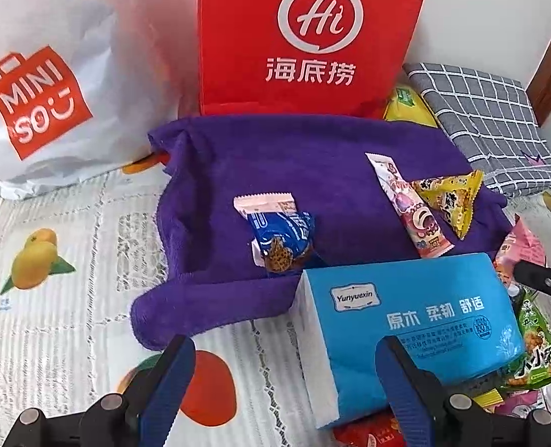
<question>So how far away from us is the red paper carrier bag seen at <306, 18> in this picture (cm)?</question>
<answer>24.5 centimeters</answer>
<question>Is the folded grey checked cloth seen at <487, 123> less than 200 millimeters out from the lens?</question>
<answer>no</answer>
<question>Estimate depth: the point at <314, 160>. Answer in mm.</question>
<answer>329 millimeters</answer>
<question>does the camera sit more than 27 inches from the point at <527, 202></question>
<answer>no</answer>
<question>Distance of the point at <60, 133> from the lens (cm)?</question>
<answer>22.3 centimeters</answer>
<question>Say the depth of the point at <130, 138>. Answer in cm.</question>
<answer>27.4 centimeters</answer>
